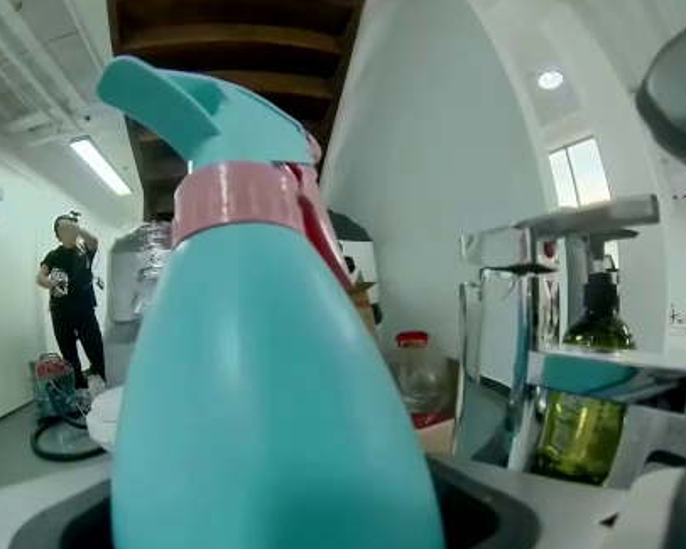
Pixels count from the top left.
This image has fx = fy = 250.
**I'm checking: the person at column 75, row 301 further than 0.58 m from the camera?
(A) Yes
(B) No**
(A) Yes

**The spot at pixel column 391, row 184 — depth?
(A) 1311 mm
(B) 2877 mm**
(A) 1311 mm

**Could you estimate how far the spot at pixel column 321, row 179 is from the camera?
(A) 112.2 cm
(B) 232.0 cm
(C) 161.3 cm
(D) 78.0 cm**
(B) 232.0 cm

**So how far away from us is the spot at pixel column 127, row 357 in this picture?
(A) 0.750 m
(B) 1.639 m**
(A) 0.750 m

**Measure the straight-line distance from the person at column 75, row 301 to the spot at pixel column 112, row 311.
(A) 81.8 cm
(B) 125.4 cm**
(B) 125.4 cm

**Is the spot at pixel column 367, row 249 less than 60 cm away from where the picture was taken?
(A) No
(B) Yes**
(A) No

